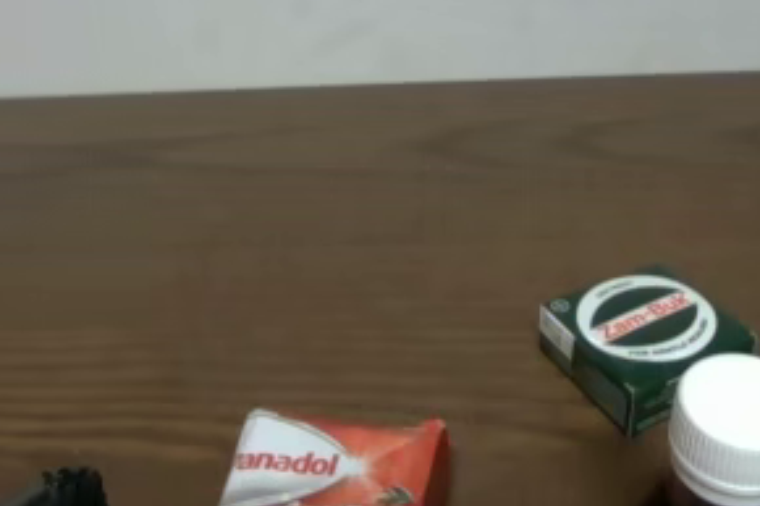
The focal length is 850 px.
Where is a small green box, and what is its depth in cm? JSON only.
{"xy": [635, 326], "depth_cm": 34.3}
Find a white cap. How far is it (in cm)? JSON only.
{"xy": [740, 426], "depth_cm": 18.1}
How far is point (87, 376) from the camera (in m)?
0.369
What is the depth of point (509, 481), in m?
0.312
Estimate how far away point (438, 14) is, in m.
0.605
